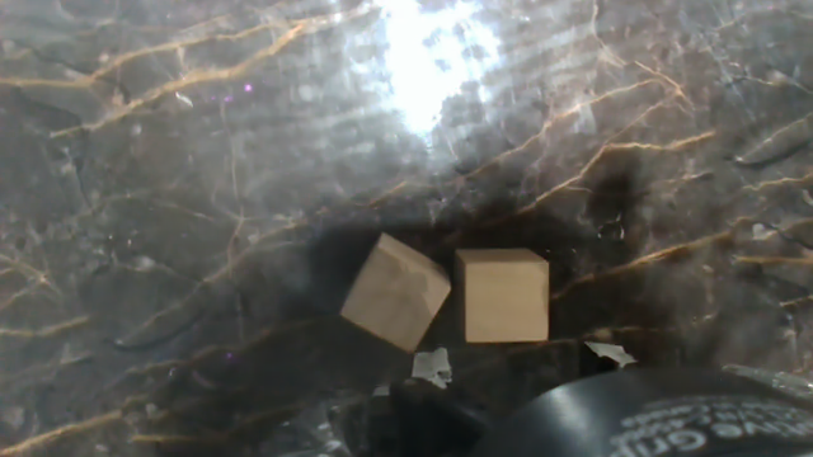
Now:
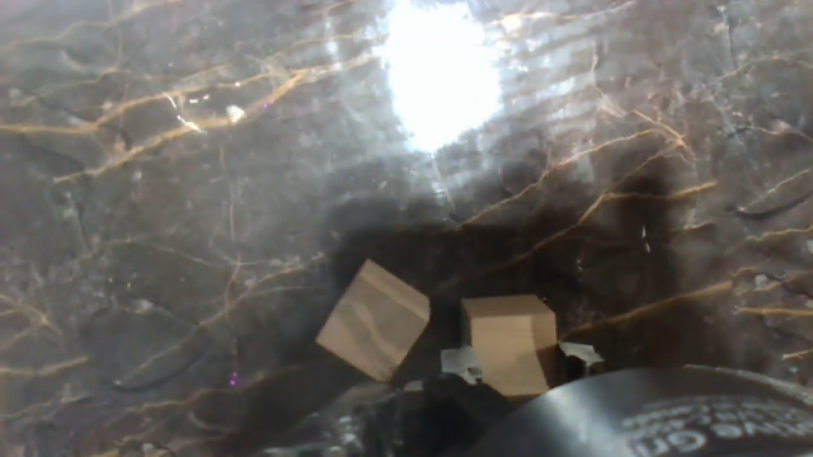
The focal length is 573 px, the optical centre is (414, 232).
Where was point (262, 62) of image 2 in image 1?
[261, 13]
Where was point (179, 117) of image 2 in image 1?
[178, 69]
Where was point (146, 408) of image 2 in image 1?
[149, 367]
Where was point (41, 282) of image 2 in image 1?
[38, 240]
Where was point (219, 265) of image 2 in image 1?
[221, 221]
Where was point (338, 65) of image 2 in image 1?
[339, 15]
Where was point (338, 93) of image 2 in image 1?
[339, 44]
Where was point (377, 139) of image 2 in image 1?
[380, 90]
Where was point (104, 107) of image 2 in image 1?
[101, 59]
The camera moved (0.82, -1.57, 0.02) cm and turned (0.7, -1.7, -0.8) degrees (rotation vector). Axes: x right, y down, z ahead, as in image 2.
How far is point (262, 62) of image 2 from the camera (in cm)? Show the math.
Match in image 1: (261, 13)
Lens distortion: small
Without the rotation = (261, 13) rotated by (-0.7, 1.7, 0.8) degrees = (283, 21)
Shift in y = 21 - 62 = -41 px
Pixels from centre = 21 - 232 = -211 px
Depth = (focal length · move down - pixels from centre · move ahead) / shift = (573 · (-1.57) - (-211) · 0.02) / (-41) = (-899.61 - (-4.22)) / (-41) = -895.39 / (-41) = 21.8 cm
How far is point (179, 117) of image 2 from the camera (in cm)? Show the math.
Match in image 1: (178, 69)
Lens distortion: small
Without the rotation = (178, 69) rotated by (-0.7, 1.7, 0.8) degrees = (201, 75)
Shift in y = 75 - 117 = -42 px
Pixels from centre = 75 - 232 = -157 px
Depth = (focal length · move down - pixels from centre · move ahead) / shift = (573 · (-1.57) - (-157) · 0.02) / (-42) = (-899.61 - (-3.14)) / (-42) = -896.47 / (-42) = 21.3 cm
